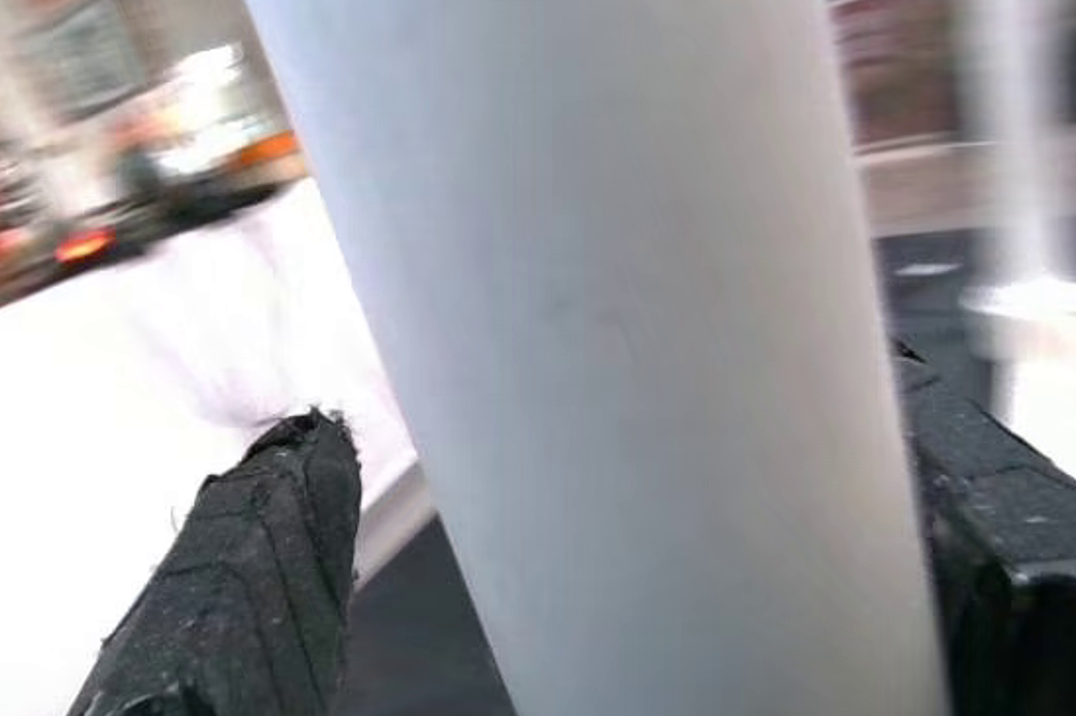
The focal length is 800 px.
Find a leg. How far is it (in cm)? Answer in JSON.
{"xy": [611, 356], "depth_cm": 5.5}
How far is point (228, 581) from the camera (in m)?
0.068
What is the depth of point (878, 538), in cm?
6.2
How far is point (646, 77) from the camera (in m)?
0.049
